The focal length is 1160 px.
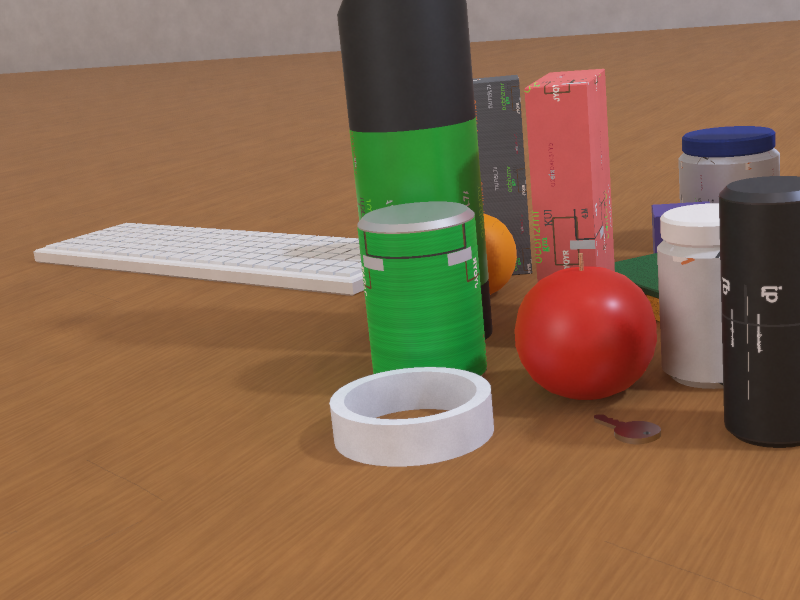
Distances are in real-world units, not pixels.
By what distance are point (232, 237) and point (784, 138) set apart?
0.78 m

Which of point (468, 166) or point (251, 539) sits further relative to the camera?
point (468, 166)

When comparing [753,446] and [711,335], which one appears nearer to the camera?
[753,446]

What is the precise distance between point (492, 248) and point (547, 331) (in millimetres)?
243

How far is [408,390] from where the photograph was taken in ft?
2.30

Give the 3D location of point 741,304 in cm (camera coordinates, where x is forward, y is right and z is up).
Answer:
(58.6, 17.2, -0.2)

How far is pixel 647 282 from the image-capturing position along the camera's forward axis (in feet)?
2.75

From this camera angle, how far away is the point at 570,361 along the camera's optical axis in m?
0.66

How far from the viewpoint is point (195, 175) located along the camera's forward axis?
172.5 centimetres

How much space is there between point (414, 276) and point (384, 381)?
0.216 ft

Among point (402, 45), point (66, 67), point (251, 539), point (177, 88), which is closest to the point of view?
point (251, 539)

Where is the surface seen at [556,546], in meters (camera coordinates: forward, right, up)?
(0.522, 0.070, -0.111)

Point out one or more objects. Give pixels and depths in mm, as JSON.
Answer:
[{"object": "can", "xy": [423, 287], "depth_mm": 703}, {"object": "key", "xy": [631, 430], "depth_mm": 633}]

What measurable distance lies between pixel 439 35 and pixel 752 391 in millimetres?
311

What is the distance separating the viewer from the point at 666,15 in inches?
153.77

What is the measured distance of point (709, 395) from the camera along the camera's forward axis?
680 mm

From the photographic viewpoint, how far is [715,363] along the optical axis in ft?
2.23

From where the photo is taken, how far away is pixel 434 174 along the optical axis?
2.535 ft
